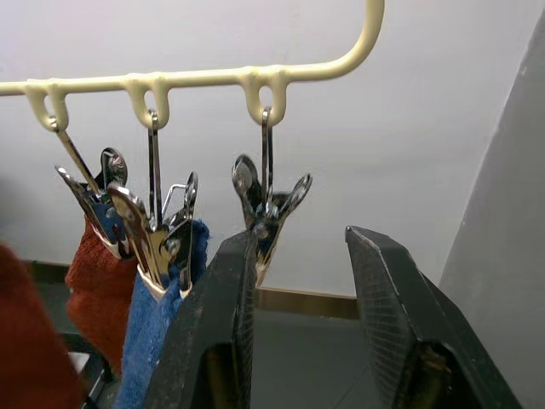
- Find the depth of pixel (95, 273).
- Pixel (95, 273) sits about 8.5 inches away.
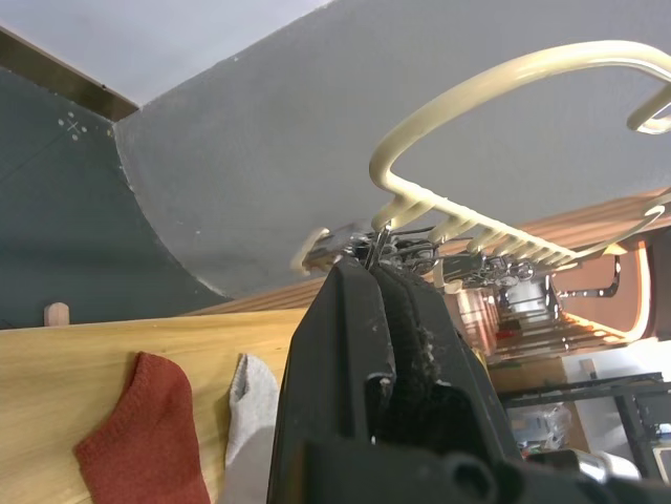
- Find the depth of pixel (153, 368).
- Pixel (153, 368) sits about 12.0 inches away.
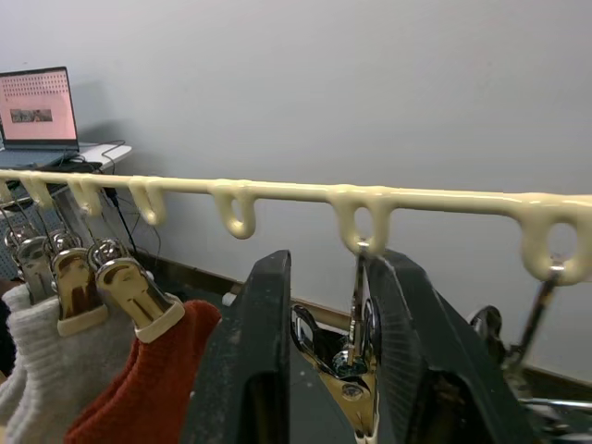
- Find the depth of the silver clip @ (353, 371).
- The silver clip @ (353, 371) sits about 3.8 inches away.
